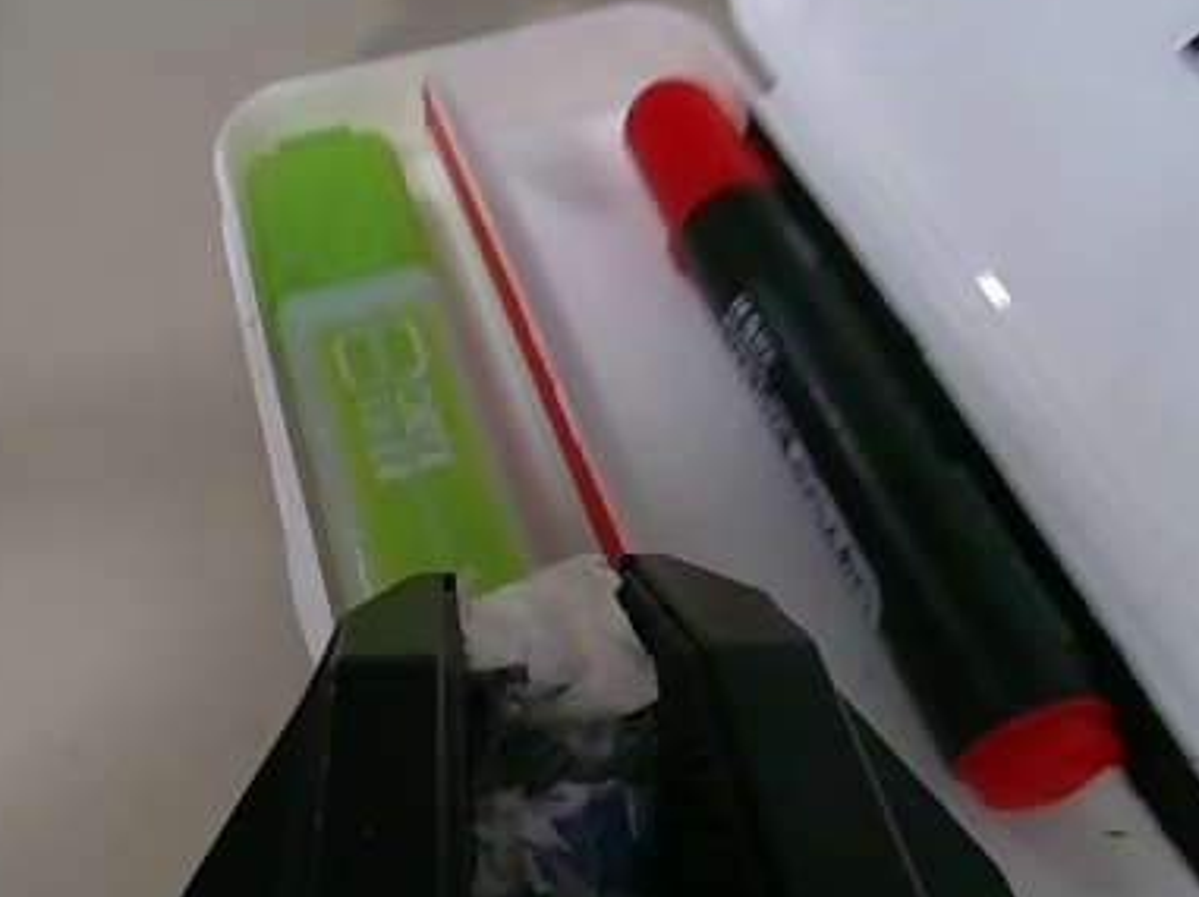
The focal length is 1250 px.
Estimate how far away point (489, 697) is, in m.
0.082
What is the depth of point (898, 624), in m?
0.148
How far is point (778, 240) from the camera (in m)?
0.180
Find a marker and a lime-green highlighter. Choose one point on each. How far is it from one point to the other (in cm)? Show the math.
Marker: pixel (983, 646), depth ≈ 14.0 cm
Lime-green highlighter: pixel (398, 454), depth ≈ 16.6 cm
Difference in the image plane ≈ 7.1 cm
Depth difference = 16.6 − 14.0 = 2.6 cm
Straight-line distance = √(difference in the image plane² + depth difference²) = √(7.1² + 2.6²) = 7.6 cm
